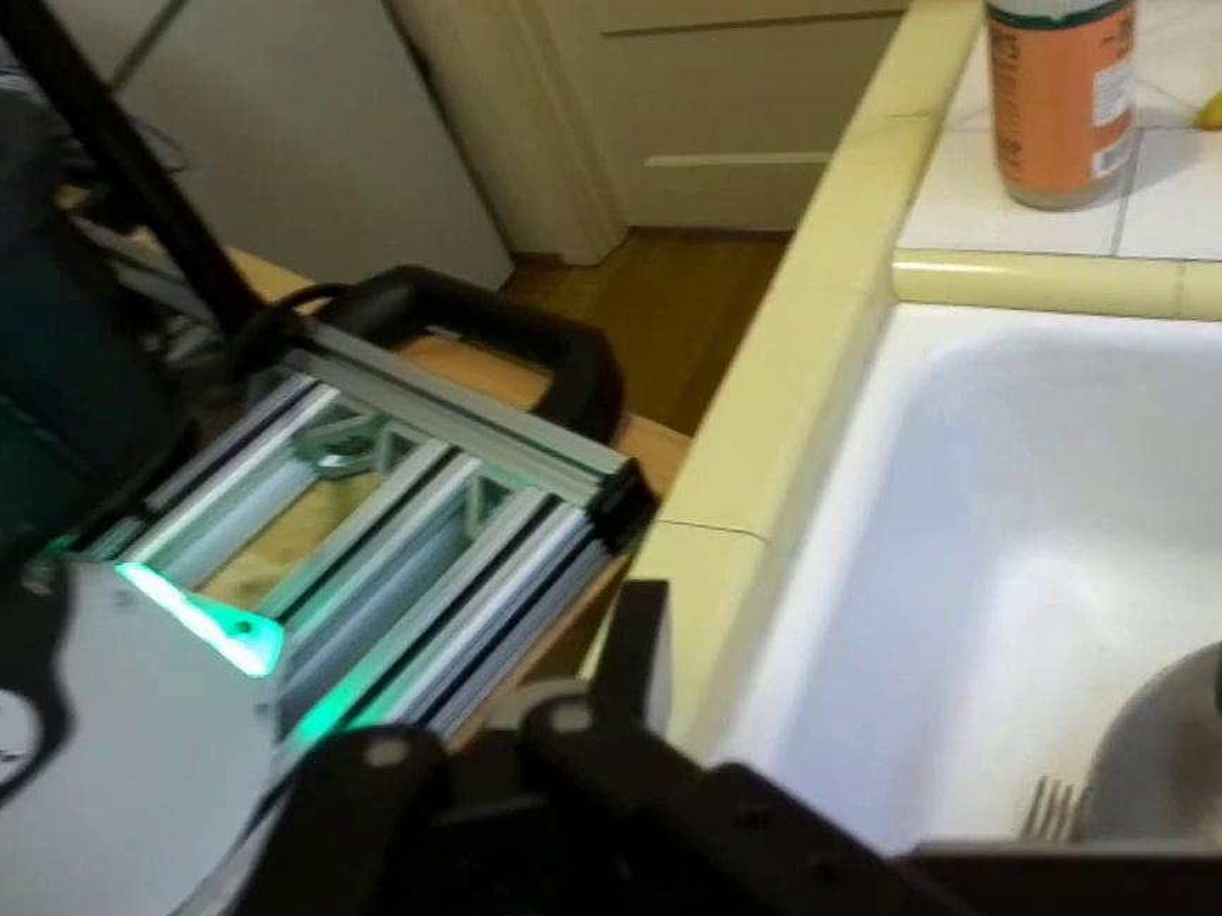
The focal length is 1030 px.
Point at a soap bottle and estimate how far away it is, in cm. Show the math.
Location: (1051, 135)
Edge pixels: (992, 104), (1132, 104)
Span in the image = 1132 - 992 = 140 px
True span ≈ 6.4 cm
Depth = focal length · true span / span in the image = 1030 · 6.4 / 140 = 47.1 cm
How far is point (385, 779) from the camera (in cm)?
10.2
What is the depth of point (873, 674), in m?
0.46
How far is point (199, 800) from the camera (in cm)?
38.1
